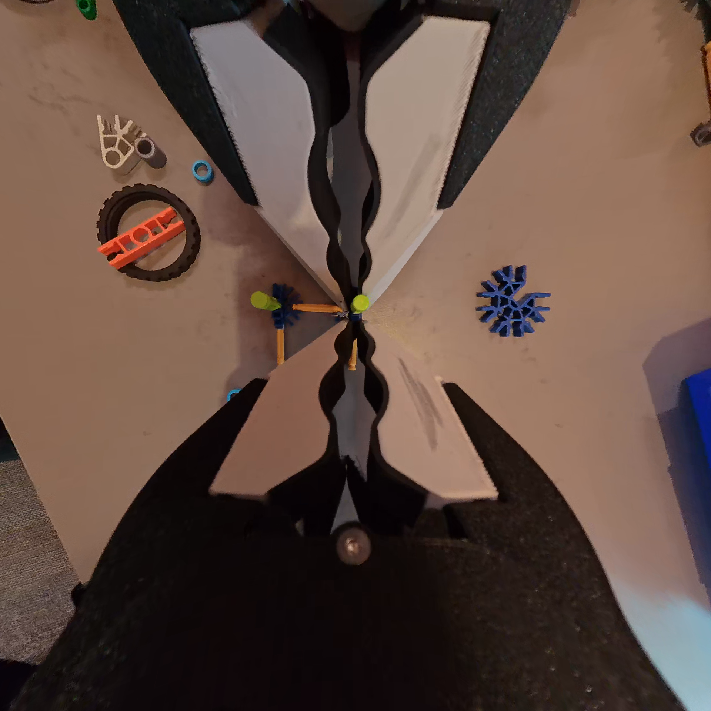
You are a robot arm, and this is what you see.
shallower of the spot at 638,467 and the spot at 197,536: spot at 197,536
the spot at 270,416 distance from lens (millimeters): 82
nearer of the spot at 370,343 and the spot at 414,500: spot at 414,500
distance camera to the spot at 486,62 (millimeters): 64
